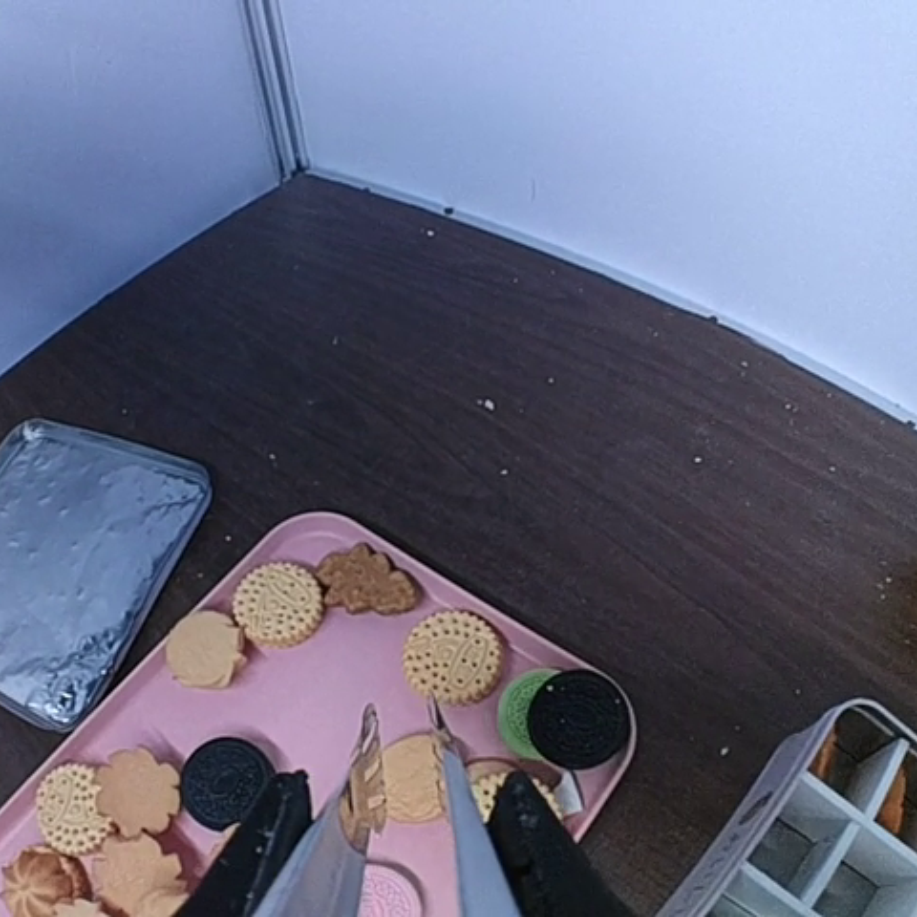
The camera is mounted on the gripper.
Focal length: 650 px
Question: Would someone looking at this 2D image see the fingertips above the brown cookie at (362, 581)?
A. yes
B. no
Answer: B

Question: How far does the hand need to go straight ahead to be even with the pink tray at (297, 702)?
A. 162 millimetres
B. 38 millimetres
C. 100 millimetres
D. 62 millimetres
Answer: A

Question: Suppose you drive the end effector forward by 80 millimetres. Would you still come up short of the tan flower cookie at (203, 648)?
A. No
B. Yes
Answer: B

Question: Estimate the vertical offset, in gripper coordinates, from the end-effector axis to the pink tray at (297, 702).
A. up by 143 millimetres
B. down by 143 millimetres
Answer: B

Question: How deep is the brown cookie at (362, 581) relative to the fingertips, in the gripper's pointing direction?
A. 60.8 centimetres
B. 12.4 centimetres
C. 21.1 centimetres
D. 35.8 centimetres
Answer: C

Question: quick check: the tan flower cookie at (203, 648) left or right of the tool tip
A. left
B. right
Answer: A

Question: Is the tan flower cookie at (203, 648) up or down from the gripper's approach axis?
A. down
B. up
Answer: A

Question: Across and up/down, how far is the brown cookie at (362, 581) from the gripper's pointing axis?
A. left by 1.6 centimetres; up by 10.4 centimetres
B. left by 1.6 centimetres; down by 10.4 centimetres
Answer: B

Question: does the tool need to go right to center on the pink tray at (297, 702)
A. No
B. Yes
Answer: A

